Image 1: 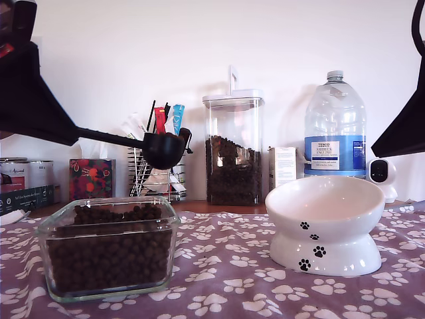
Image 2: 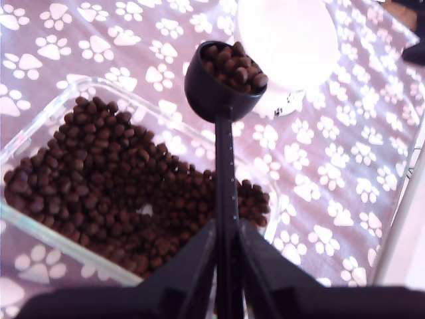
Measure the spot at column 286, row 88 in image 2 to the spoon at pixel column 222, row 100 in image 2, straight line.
around 179 millimeters
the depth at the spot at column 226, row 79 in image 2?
around 168 millimeters
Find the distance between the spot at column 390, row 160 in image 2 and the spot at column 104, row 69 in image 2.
around 365 millimeters
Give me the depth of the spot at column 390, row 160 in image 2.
around 397 millimeters
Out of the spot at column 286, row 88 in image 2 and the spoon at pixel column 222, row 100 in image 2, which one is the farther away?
the spot at column 286, row 88 in image 2
